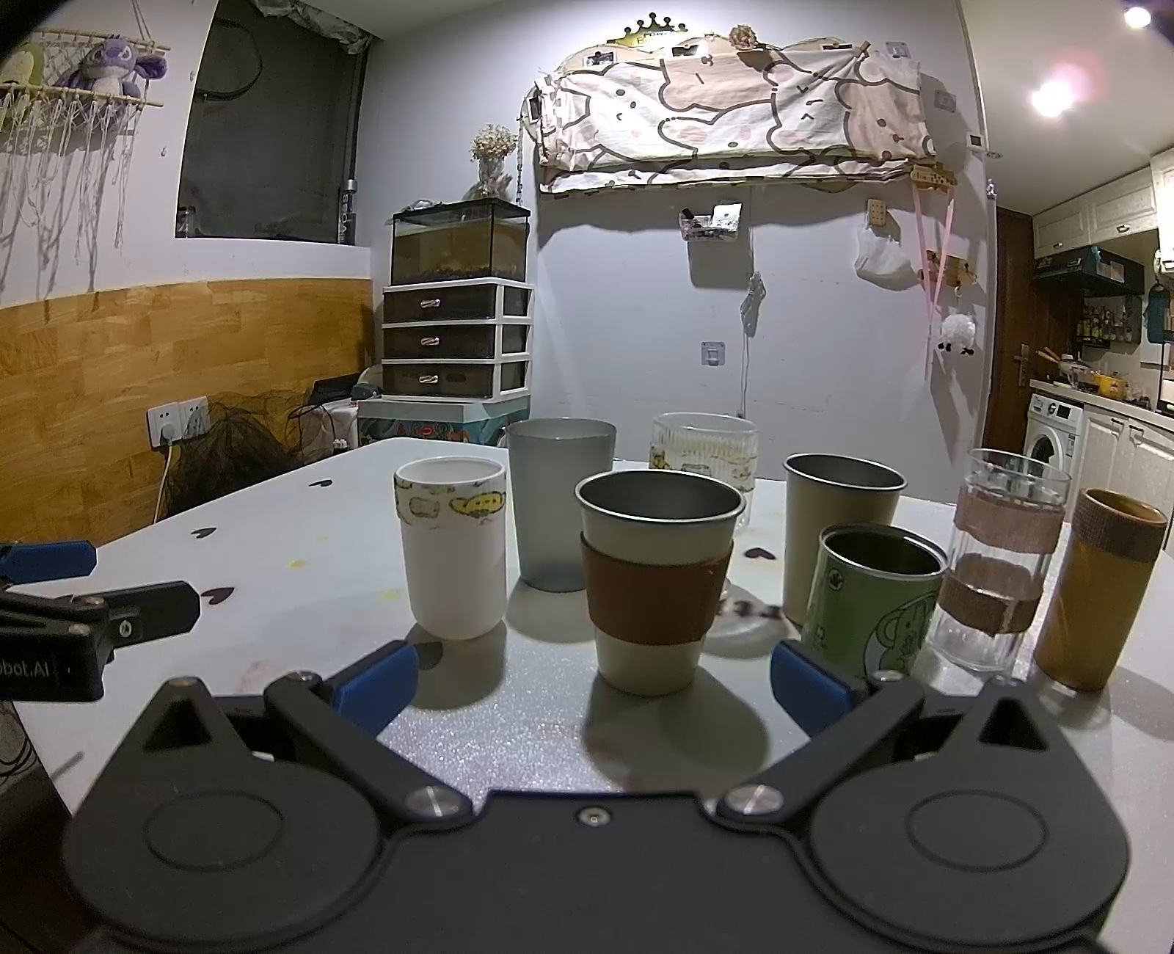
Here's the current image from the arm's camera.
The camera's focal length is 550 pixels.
If someone blew on the plain steel cup at x=843, y=514 from the side facing the middle of the photo, which way would it drift in the image, right or left?
Right
From the camera's view, which of right or left makes the statement 'the plain steel cup at x=843, y=514 lies to the ___ of the grey tumbler' untrue?
Left
